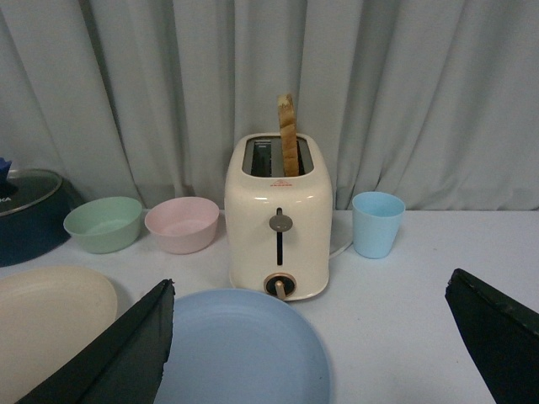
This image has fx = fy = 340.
- How far is the blue plate at pixel x=240, y=348 beyond where the jaws currently end, along the gripper axis?
A: 0.165 meters B: 0.298 meters
- A: 0.165 meters
- To get the tool pointing straight at the blue plate at pixel x=240, y=348, which way do I go and by how much?
A: 0.041 meters to the right, 0.253 meters down B: 0.041 meters to the left, 0.253 meters up C: 0.041 meters to the left, 0.253 meters down D: 0.041 meters to the right, 0.253 meters up
- C: 0.041 meters to the left, 0.253 meters down
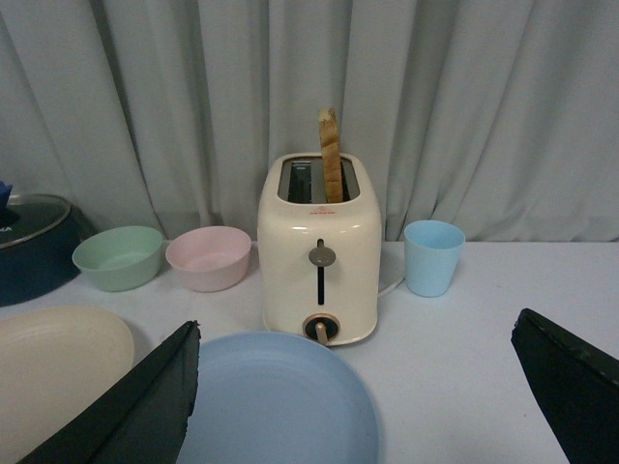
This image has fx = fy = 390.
- How far is the cream plate at pixel x=53, y=371 beyond where the jaws currently end, along the gripper axis?
A: 0.126 meters B: 0.323 meters C: 0.201 meters
- C: 0.201 meters
- To get the tool pointing straight at the blue plate at pixel x=276, y=400, which way do I go and by how much?
A: 0.041 meters to the right, 0.253 meters up B: 0.041 meters to the left, 0.253 meters up C: 0.041 meters to the right, 0.253 meters down D: 0.041 meters to the left, 0.253 meters down
- D: 0.041 meters to the left, 0.253 meters down
